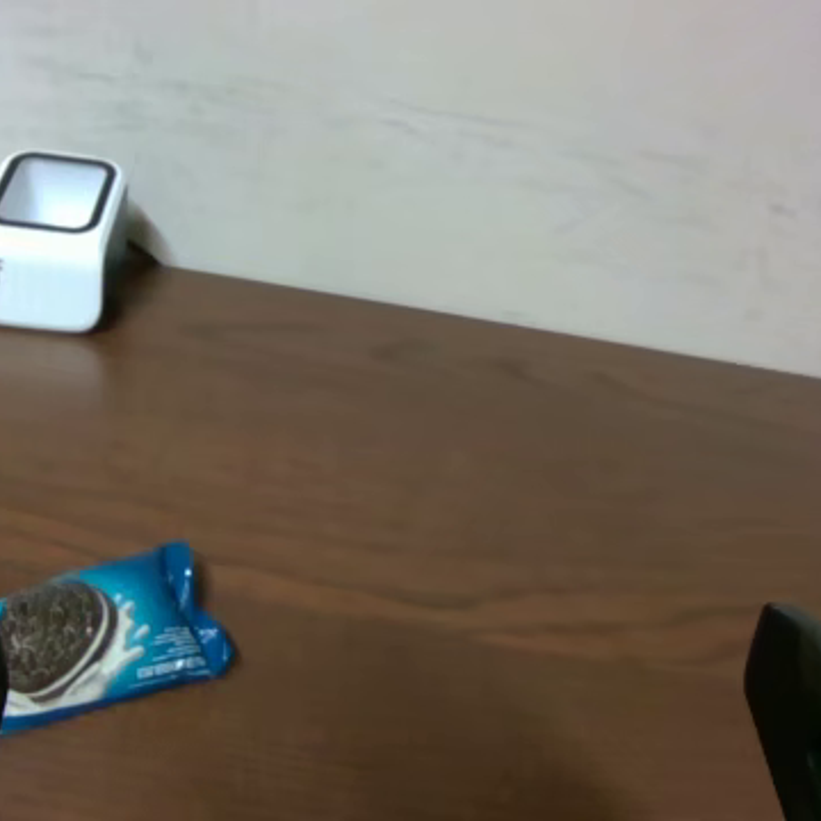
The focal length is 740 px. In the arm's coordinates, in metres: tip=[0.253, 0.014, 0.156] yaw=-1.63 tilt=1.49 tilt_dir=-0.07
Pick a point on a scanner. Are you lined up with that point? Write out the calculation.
Scanner: pixel (46, 240)
Going straight down, the gripper lands: below the image
Gap right in the image ≈ -0.192 m
Gap up in the image ≈ 0.386 m
Image right, in the arm's axes = (cos(yaw), sin(yaw)) = (cos(-1.63), sin(-1.63)) = (-0.059, -0.998)
Image up, in the arm's axes = (-sin(yaw), cos(yaw)) = (0.998, -0.059)
Move = gap right · image right + gap up · image up = -0.192 · (-0.059, -0.998) + 0.386 · (0.998, -0.059) = (0.397, 0.169) m
Target = tip + move = (0.253, 0.014) + (0.397, 0.169) = (0.650, 0.183) m
Length of the move = √(0.397² + 0.169²) = 0.431 m
Lined up (within 0.02 m)? 0.431 ≥ 0.02, so no
